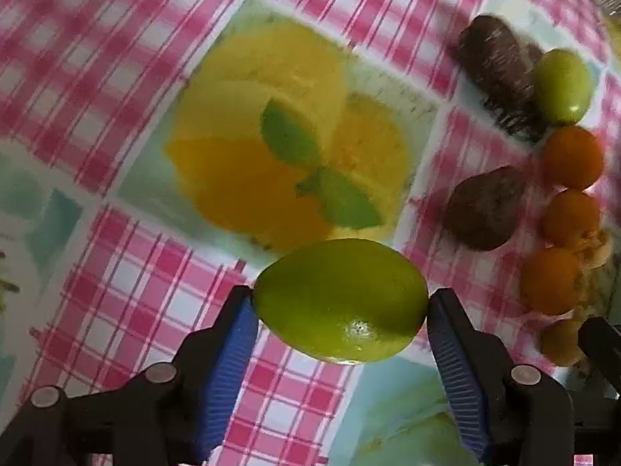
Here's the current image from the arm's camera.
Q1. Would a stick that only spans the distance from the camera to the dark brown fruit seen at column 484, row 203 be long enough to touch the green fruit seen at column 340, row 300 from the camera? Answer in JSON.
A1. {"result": "yes"}

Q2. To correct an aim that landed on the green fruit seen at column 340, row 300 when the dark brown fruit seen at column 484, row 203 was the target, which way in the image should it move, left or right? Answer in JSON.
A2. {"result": "right"}

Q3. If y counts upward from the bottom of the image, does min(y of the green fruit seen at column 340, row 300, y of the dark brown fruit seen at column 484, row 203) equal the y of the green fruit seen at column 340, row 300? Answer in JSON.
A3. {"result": "yes"}

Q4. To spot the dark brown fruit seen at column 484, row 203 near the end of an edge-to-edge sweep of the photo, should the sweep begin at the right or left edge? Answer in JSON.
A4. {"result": "left"}

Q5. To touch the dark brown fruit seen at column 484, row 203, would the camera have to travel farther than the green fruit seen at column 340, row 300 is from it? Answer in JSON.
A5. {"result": "yes"}

